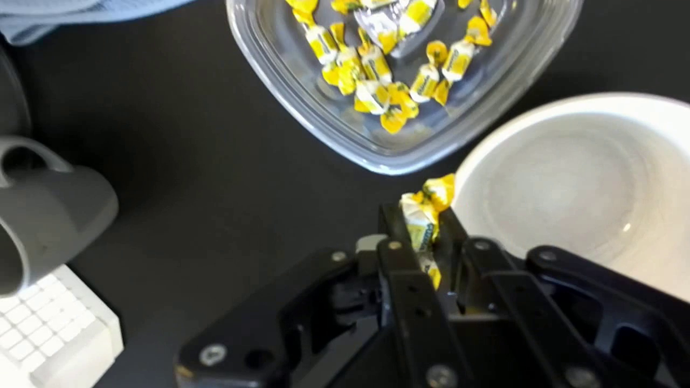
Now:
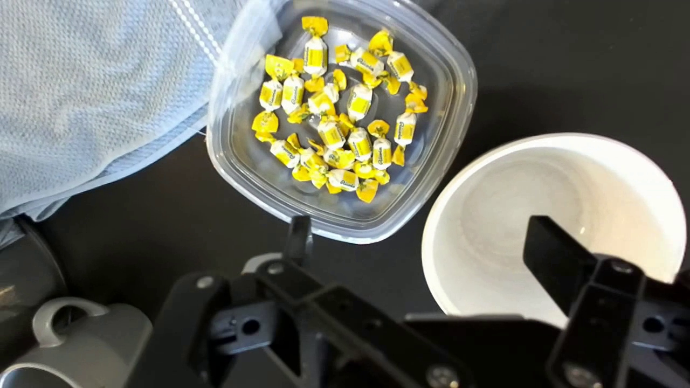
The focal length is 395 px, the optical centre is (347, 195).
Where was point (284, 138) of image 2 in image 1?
[325, 25]
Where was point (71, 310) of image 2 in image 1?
[32, 156]
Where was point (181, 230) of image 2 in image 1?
[174, 105]
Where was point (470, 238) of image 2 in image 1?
[492, 205]
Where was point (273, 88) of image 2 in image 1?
out of view
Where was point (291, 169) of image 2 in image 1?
[322, 66]
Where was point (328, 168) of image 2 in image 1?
[362, 74]
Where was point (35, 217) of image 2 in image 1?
[10, 38]
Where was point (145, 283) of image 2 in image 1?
[120, 153]
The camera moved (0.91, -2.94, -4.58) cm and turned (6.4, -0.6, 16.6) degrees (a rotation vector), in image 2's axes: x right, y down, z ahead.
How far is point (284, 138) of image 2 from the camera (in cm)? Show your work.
Match in image 1: (325, 25)
Lens distortion: small
With the camera's turn undone = (325, 25) rotated by (-6.4, 0.6, -16.6) degrees = (290, 87)
Parallax in y = 87 - 138 = -51 px
Pixels from centre = 87 - 195 = -108 px
Depth = (focal length * move down - pixels from centre * move ahead) / parallax = (395 * (-2.94) - (-108) * (-4.58)) / (-51) = (-1161.3 - 494.64) / (-51) = -1655.94 / (-51) = 32.5 cm
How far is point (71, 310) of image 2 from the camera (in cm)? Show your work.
Match in image 1: (32, 156)
Lens distortion: small
With the camera's turn undone = (32, 156) rotated by (-6.4, 0.6, -16.6) degrees = (44, 291)
Parallax in x = 44 - 71 = -27 px
Pixels from centre = 44 - 347 = -303 px
Depth = (focal length * move right - pixels from centre * move ahead) / parallax = (395 * 0.91 - (-303) * (-4.58)) / (-27) = (359.45 - 1387.74) / (-27) = -1028.29 / (-27) = 38.1 cm
